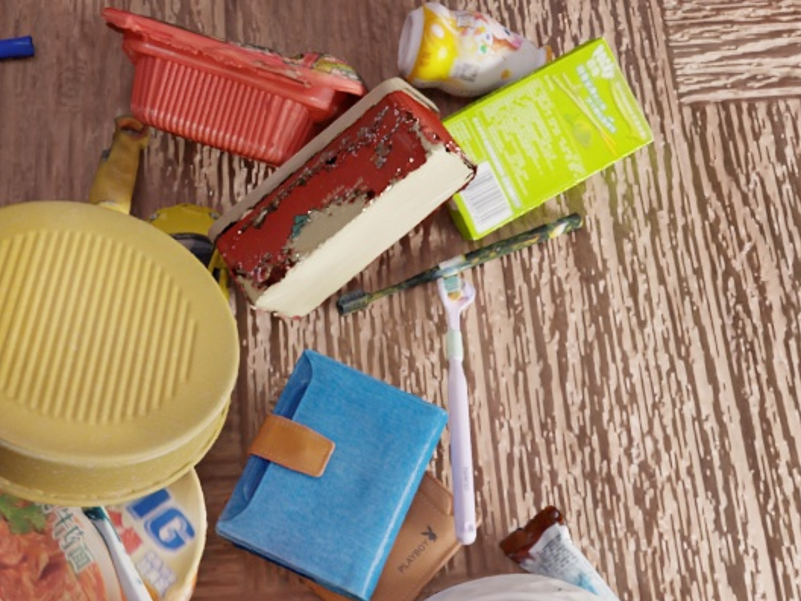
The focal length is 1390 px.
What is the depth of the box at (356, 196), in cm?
91.7
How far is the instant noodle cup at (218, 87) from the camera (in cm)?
96.1
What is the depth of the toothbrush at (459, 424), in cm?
91.2
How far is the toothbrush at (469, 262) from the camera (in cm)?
97.1
